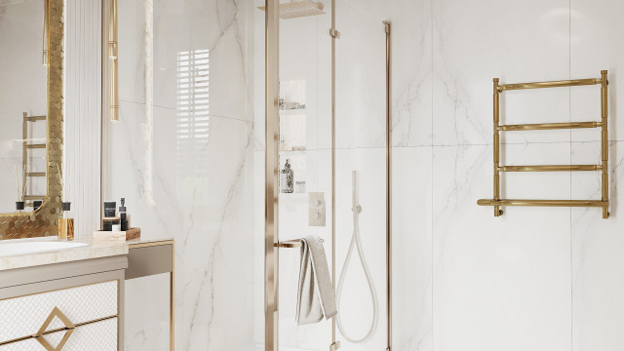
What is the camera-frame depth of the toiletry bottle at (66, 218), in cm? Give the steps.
Edge pixels: (66, 201), (66, 240)
True size across the view ≈ 13.7 cm
Apparent size = 240 - 201 = 39 px
Focal length ≈ 550 px
Depth = focal length * true size / apparent size = 550 * 13.7 / 39 = 193.2 cm
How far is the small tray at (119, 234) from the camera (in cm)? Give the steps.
Edge pixels: (92, 237), (140, 233)
True size across the view ≈ 16.8 cm
Apparent size = sqrt((140 - 92)^2 + (237 - 233)^2) = 48 px
Depth = focal length * true size / apparent size = 550 * 16.8 / 48 = 192.5 cm
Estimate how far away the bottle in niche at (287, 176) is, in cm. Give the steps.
Edge pixels: (286, 159), (286, 193)
True size across the view ≈ 13.4 cm
Apparent size = 193 - 159 = 34 px
Depth = focal length * true size / apparent size = 550 * 13.4 / 34 = 216.8 cm
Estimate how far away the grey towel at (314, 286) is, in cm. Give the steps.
Edge pixels: (316, 236), (316, 323)
True size across the view ≈ 35.6 cm
Apparent size = 323 - 236 = 87 px
Depth = focal length * true size / apparent size = 550 * 35.6 / 87 = 225.1 cm
